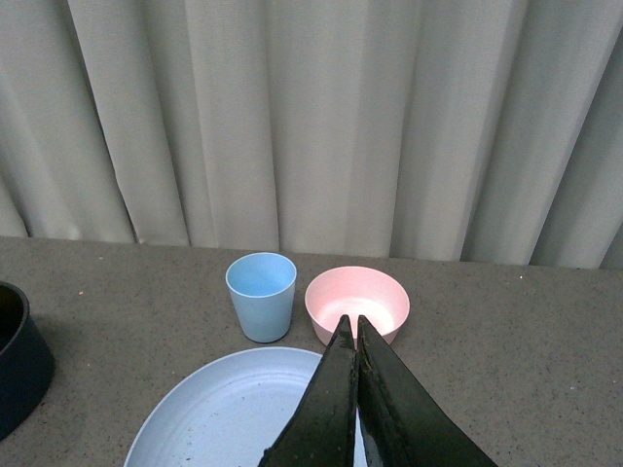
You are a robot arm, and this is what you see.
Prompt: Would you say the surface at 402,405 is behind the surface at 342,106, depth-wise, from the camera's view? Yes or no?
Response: No

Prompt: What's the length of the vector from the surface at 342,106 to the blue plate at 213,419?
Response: Approximately 37.3 cm

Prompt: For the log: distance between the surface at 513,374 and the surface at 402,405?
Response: Approximately 42.1 cm

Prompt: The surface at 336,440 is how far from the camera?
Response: Approximately 6.1 cm

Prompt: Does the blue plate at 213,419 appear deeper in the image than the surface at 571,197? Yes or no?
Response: No

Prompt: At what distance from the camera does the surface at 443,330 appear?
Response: Approximately 47.3 cm

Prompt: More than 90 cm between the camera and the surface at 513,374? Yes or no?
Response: No

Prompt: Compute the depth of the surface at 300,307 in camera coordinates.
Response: Approximately 50.4 cm

